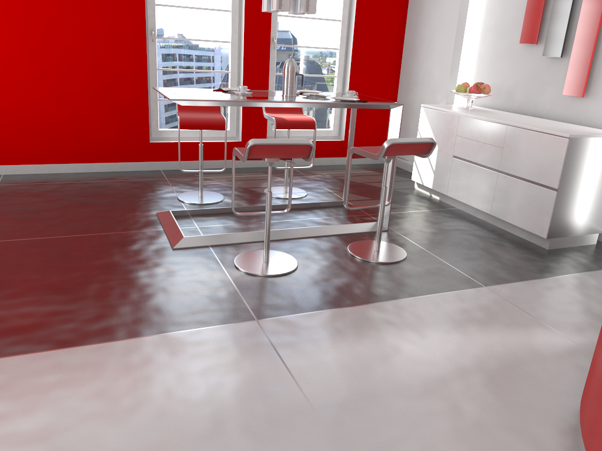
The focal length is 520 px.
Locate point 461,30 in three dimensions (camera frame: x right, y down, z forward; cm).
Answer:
(167, -203, 541)

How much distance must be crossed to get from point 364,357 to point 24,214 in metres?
2.98

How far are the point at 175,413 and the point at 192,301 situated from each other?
919mm

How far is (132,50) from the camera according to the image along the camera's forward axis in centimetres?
516

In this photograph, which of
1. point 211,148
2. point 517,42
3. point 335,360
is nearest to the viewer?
point 335,360

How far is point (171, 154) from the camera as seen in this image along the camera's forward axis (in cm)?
563

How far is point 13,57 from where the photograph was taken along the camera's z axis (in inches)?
189

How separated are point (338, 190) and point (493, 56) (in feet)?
6.70

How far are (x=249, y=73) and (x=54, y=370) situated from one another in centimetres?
417

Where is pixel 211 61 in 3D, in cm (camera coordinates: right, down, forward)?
(-96, -176, 560)

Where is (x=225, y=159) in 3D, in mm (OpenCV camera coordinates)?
(-649, -568, 4480)

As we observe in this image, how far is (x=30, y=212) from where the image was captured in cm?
407

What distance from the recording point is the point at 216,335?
254cm

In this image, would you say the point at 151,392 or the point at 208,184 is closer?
the point at 151,392

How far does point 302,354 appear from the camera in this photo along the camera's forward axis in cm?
243

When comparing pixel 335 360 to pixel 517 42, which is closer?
pixel 335 360

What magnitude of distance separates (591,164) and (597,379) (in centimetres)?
254

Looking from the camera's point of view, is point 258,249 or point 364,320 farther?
point 258,249

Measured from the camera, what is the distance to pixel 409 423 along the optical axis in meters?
2.02

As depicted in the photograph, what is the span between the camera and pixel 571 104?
4431 millimetres

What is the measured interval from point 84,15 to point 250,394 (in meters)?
4.26

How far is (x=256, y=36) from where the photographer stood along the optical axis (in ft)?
18.3

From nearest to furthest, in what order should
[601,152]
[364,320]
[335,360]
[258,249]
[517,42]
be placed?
[335,360] < [364,320] < [258,249] < [601,152] < [517,42]
